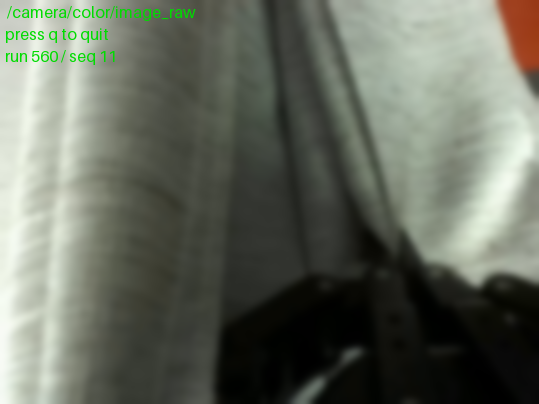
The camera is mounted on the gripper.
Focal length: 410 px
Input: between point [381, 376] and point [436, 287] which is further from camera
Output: Point [436, 287]
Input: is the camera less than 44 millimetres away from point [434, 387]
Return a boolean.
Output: False
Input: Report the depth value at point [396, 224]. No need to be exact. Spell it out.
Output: One hundred forty millimetres
